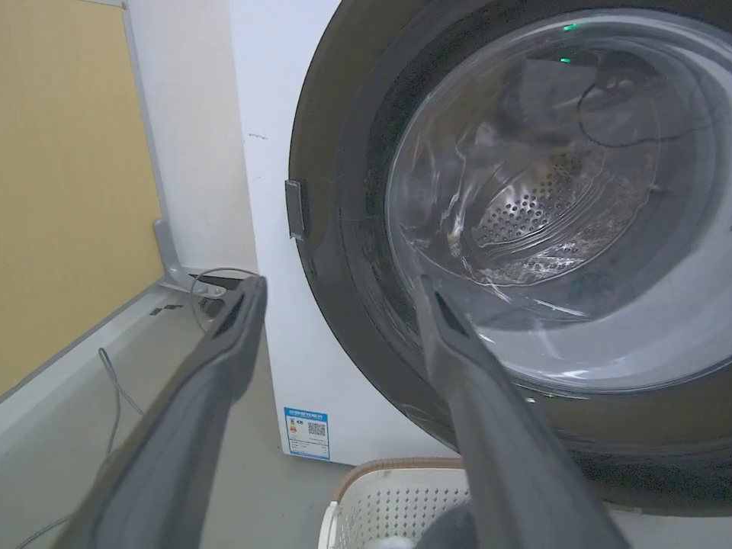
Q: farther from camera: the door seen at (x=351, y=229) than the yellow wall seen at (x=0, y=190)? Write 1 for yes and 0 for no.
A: 0
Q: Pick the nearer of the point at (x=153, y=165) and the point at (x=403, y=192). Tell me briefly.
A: Looks like the point at (x=403, y=192).
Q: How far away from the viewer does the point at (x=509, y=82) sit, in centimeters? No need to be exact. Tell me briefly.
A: Close to 34cm.
